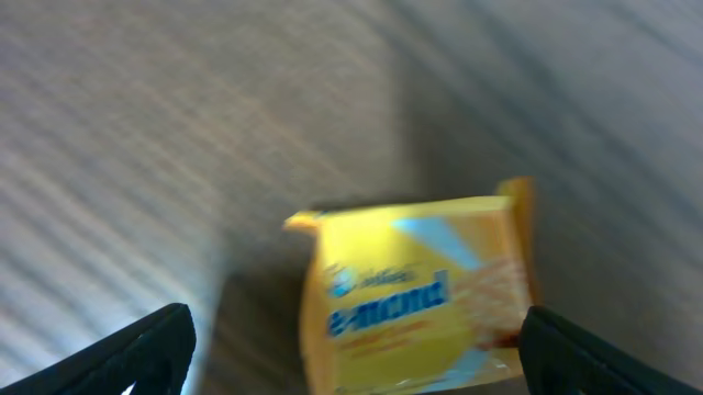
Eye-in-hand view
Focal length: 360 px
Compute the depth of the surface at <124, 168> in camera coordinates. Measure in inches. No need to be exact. 5 inches
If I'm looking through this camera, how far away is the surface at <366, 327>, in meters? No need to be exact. 0.10 meters
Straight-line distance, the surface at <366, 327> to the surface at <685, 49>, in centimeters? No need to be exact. 20 centimeters
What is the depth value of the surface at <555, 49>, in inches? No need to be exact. 6 inches
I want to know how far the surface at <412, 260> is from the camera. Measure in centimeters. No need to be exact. 11 centimeters
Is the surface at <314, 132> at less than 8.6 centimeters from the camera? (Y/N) N
